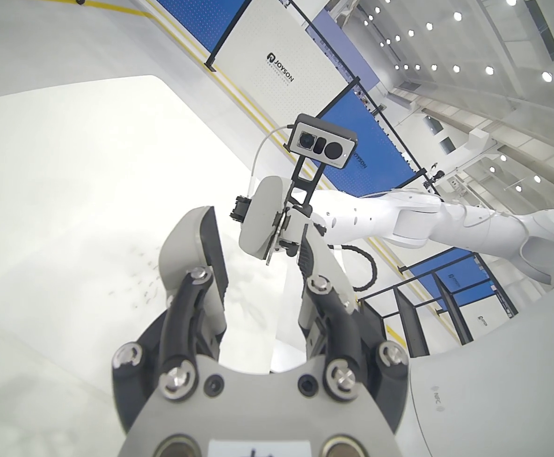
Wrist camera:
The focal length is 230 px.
estimated depth of the spot at (455, 122) (feet): 17.9
the spot at (80, 402) to the spot at (465, 301) dist (feet): 17.1
farther from camera (the spot at (80, 402) vs the spot at (402, 110)): spot at (402, 110)
the spot at (147, 304) camera distance (feet): 1.0
camera-nearest of the spot at (54, 39) and the spot at (465, 301): spot at (54, 39)
